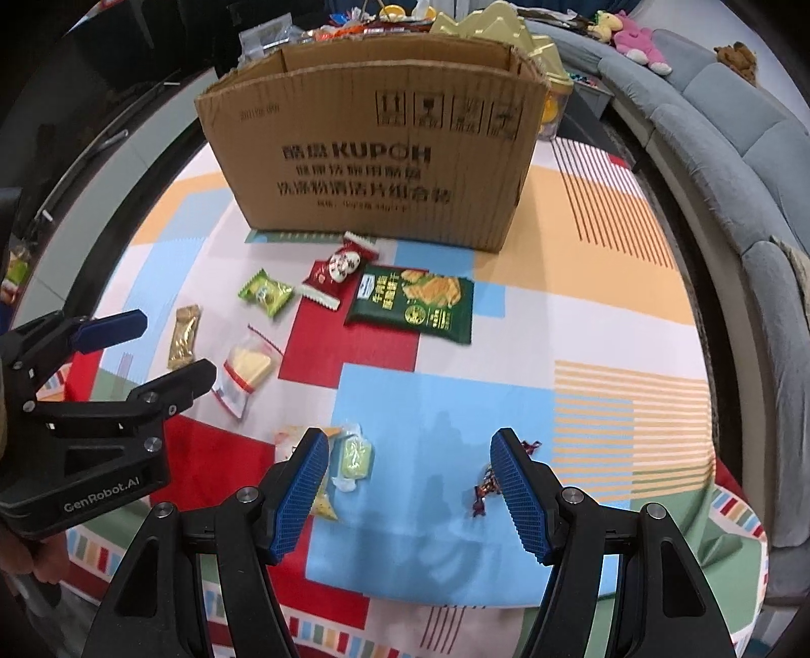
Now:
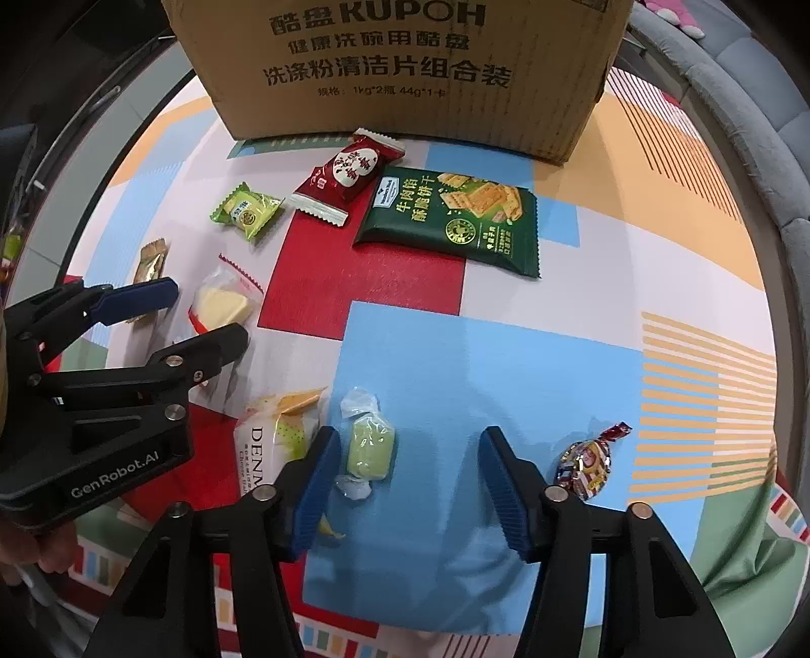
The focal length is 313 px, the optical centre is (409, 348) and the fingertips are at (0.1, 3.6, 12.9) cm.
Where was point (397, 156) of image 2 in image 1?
[374, 256]
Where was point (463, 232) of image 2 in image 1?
[417, 315]
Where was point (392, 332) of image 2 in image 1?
[369, 383]
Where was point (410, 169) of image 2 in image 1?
[383, 266]
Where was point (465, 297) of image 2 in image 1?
[418, 360]
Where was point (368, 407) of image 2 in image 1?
[354, 431]
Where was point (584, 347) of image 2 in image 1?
[505, 389]
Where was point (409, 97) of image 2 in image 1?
[382, 211]
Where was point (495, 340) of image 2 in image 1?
[439, 388]
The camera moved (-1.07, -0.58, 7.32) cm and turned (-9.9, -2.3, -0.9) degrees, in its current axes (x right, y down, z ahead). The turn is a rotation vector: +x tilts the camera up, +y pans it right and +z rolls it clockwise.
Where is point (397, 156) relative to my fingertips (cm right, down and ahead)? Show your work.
Same point in image 1: (374, 256)
Lens distortion: too large to triangulate
Depth ≈ 15.1 cm
Right of the camera ≈ -0.7 cm
Down from the camera ≈ -10.8 cm
Offset = (right, down, depth) − fingertips = (-0.7, -10.8, 15.1) − (0.1, 3.6, 12.9) = (-0.8, -14.4, 2.2) cm
Between the fingers? no
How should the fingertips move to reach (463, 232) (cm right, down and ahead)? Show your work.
Same point in image 1: (417, 315)
Lens distortion: too large to triangulate
Depth ≈ 13.7 cm
Right of the camera ≈ 2.5 cm
Down from the camera ≈ -5.4 cm
Offset = (right, down, depth) − fingertips = (2.5, -5.4, 13.7) − (0.1, 3.6, 12.9) = (2.4, -9.0, 0.8) cm
Between the fingers? no
